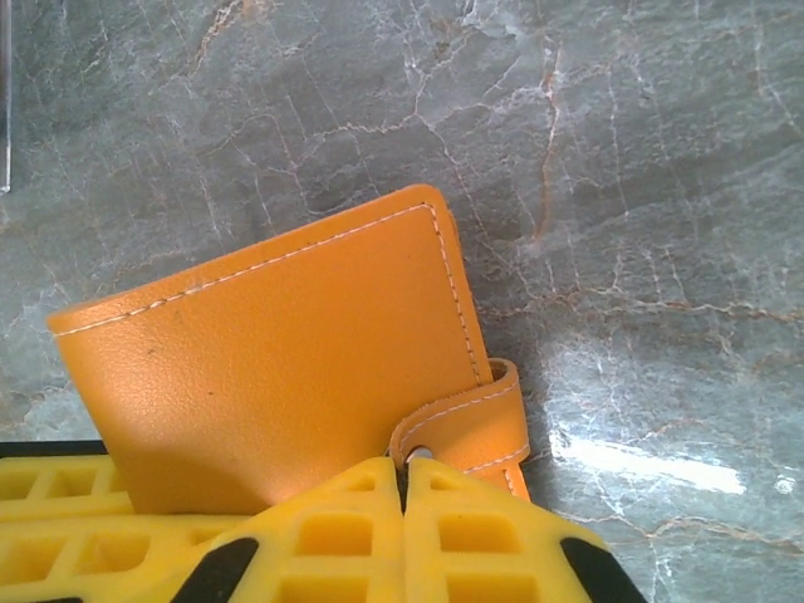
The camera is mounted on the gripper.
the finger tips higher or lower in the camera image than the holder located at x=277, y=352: Lower.
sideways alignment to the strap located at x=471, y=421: Right by 1.3 cm.
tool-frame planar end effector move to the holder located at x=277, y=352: Left by 2.4 cm / up by 2.4 cm.
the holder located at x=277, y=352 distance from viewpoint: 9.1 cm.
